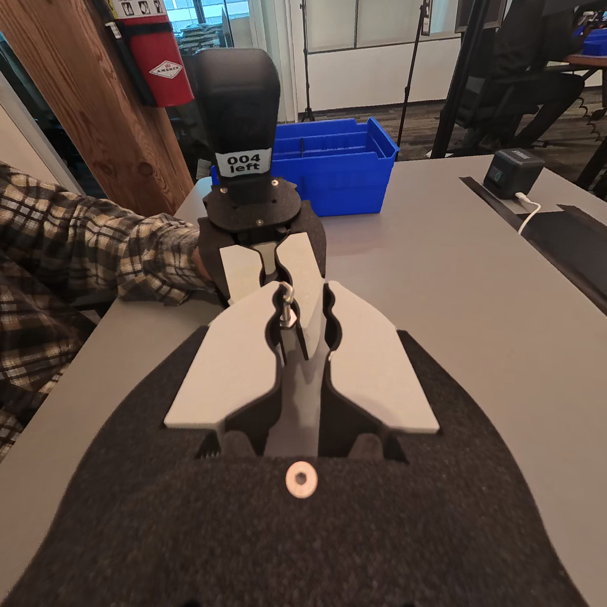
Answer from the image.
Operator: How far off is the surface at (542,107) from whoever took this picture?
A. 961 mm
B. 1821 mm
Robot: B. 1821 mm
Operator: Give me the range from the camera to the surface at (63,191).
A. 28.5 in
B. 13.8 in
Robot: B. 13.8 in
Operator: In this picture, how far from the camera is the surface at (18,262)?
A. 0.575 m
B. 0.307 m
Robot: B. 0.307 m
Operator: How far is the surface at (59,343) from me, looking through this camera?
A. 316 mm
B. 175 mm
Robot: A. 316 mm
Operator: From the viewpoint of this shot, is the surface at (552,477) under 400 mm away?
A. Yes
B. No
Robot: A. Yes
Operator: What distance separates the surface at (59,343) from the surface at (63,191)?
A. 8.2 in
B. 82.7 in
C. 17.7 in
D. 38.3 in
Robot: A. 8.2 in
